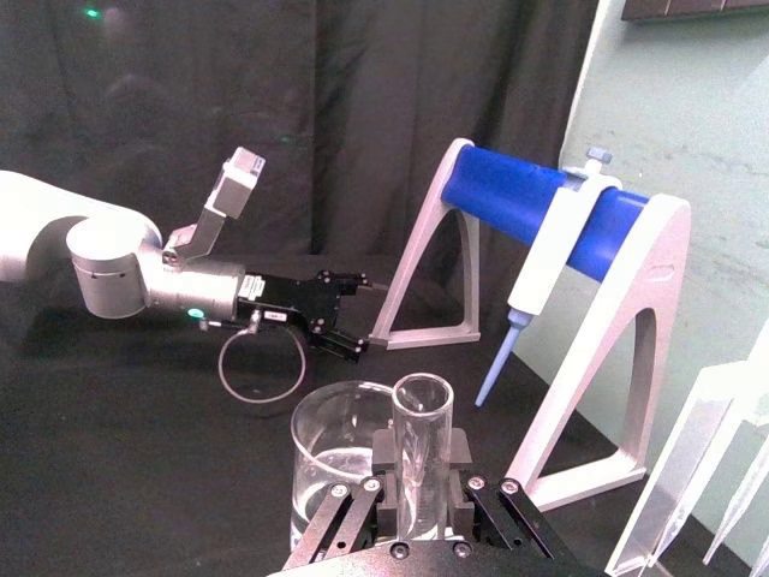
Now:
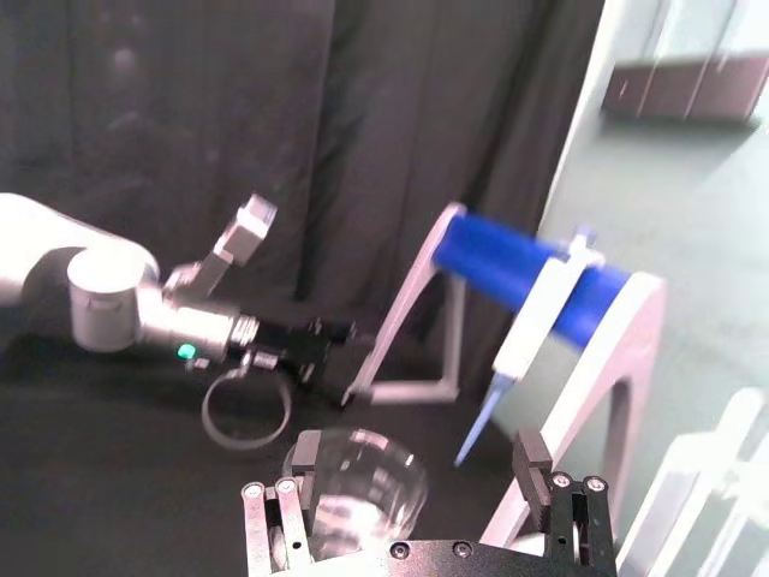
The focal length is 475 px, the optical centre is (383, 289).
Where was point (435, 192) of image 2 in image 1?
[445, 128]
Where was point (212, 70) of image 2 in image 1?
[197, 17]
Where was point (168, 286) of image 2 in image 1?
[168, 249]
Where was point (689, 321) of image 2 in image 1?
[724, 242]
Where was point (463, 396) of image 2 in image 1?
[485, 337]
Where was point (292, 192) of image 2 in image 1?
[296, 142]
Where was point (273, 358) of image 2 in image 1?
[282, 314]
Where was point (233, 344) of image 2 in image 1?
[241, 302]
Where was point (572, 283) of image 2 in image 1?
[586, 212]
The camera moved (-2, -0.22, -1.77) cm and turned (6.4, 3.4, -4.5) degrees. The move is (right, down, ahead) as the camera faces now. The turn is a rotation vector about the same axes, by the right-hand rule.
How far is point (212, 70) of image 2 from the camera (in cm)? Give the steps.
Same point in image 1: (197, 17)
Lens distortion: small
Without the rotation = (197, 17) rotated by (-6.4, -3.4, 4.5) degrees = (195, 64)
Disparity in x = 195 − 212 = -17 px
Pixels from centre = 195 − 383 = -188 px
Depth = (focal length × move right − pixels from centre × move ahead) ÷ disparity = (475 × (-2) − (-188) × (-1.77)) ÷ (-17) = (-950 − 332.76) ÷ (-17) = -1282.76 ÷ (-17) = 75.5 cm
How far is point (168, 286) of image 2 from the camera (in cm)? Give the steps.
Same point in image 1: (168, 249)
Lens distortion: small
Without the rotation = (168, 249) rotated by (-6.4, -3.4, 4.5) degrees = (136, 283)
Disparity in x = 136 − 168 = -32 px
Pixels from centre = 136 − 383 = -247 px
Depth = (focal length × move right − pixels from centre × move ahead) ÷ disparity = (475 × (-2) − (-247) × (-1.77)) ÷ (-32) = (-950 − 437.19) ÷ (-32) = -1387.19 ÷ (-32) = 43.3 cm
